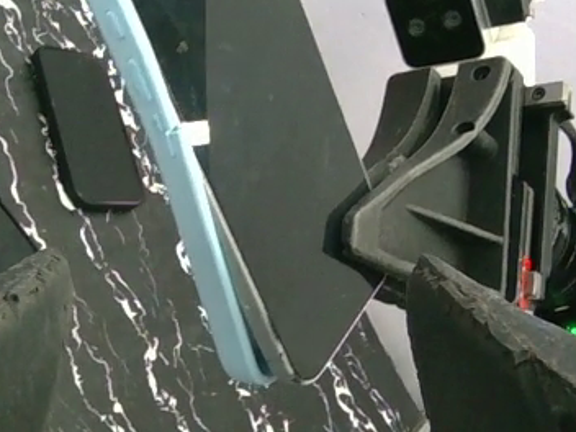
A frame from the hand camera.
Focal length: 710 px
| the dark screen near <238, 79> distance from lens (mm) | 187 |
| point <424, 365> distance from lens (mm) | 139 |
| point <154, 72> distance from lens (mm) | 163 |
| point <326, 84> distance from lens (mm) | 222 |
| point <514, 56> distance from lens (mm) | 319 |
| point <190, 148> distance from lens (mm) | 171 |
